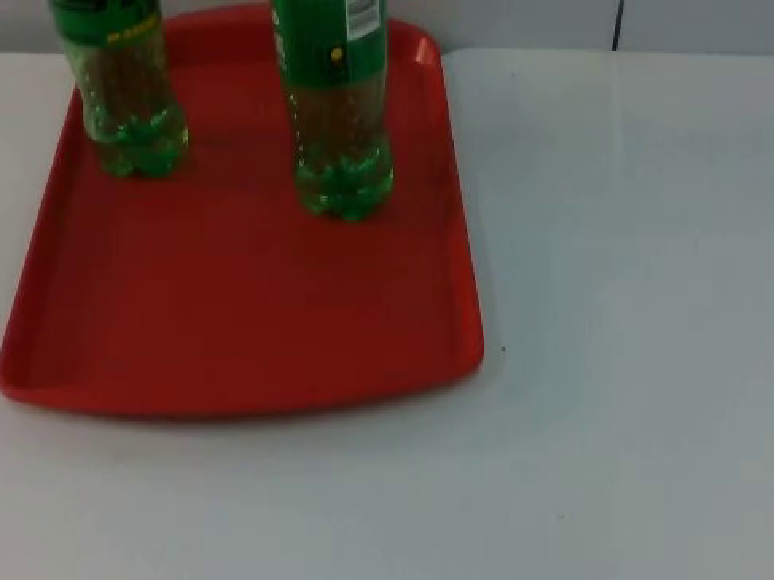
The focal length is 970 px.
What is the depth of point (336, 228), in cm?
60.0
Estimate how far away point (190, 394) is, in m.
0.502
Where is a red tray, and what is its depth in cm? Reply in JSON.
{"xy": [187, 295], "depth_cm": 56.4}
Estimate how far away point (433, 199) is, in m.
0.617
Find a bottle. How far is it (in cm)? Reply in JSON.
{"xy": [112, 39], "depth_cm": 56.5}
